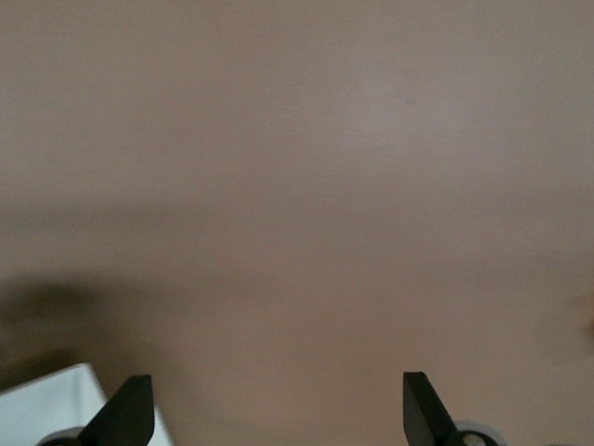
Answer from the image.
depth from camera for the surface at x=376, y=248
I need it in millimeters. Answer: 512 mm.
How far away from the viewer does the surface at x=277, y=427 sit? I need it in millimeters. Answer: 538 mm.
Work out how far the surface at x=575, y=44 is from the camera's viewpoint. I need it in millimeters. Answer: 494 mm.
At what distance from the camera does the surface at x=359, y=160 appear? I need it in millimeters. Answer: 493 mm.
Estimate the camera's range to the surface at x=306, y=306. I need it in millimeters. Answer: 516 mm.
